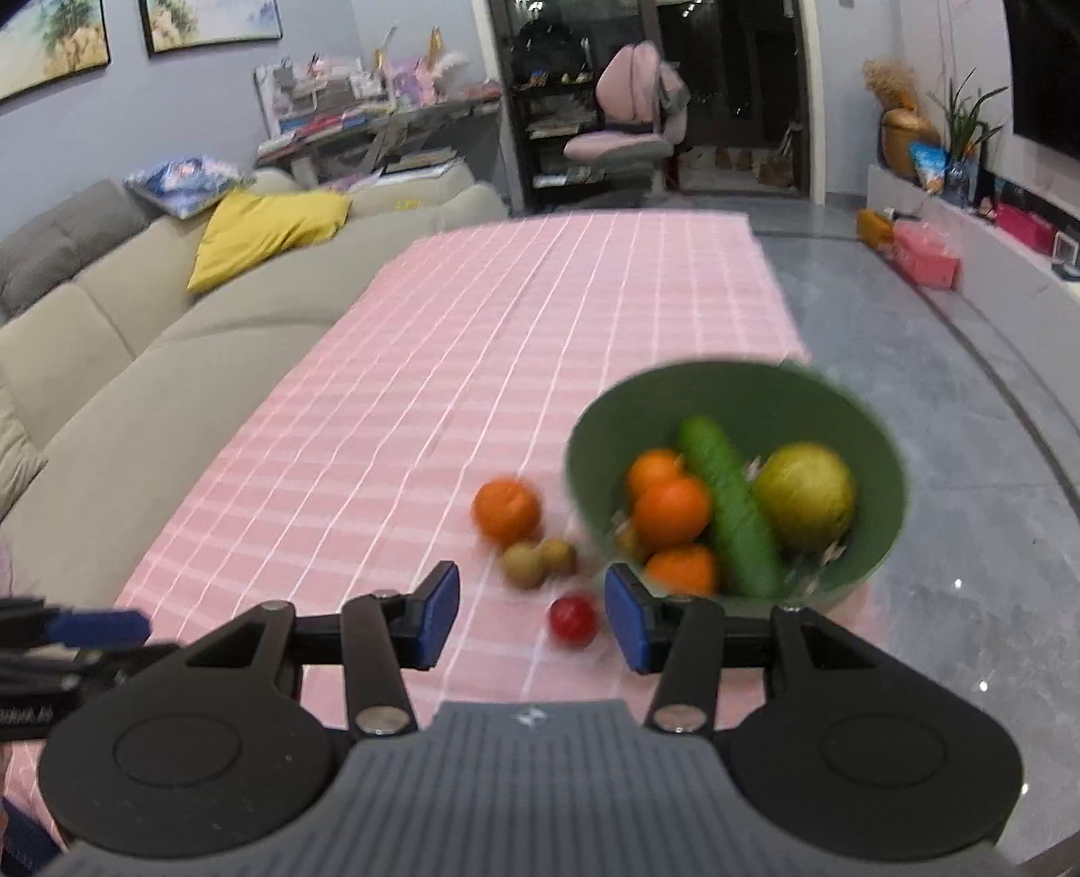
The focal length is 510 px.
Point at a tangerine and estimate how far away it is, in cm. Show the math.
Position in the image: (504, 506)
Endpoints: (482, 486), (532, 535)
Size in pixels = √((532 − 482)² + (535 − 486)²) = 70 px
Physical size ≈ 4.6 cm
Depth = focal length × physical size ÷ size in pixels = 510 × 4.6 ÷ 70 = 33.5 cm
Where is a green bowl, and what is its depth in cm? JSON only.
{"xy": [767, 406], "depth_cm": 32.2}
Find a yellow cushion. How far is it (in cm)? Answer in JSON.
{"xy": [249, 229], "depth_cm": 115.2}
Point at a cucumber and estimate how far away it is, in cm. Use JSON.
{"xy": [744, 540], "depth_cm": 25.2}
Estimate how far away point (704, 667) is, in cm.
7.0
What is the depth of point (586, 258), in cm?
74.1
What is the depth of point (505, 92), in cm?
222.7
